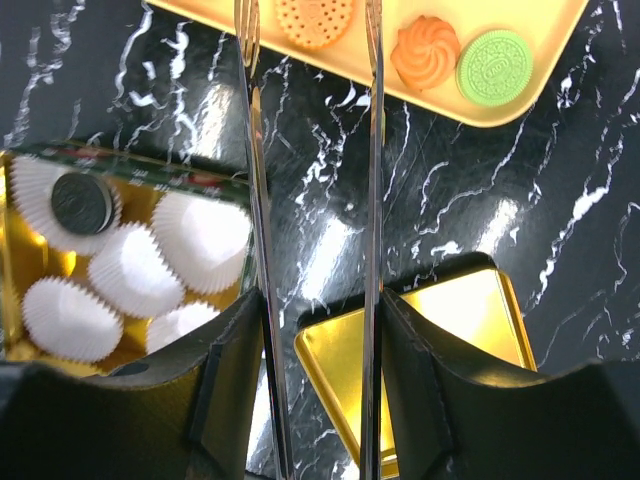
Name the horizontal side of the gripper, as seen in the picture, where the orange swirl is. Right
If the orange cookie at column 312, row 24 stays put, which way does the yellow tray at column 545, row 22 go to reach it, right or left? Left
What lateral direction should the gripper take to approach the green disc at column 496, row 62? Right
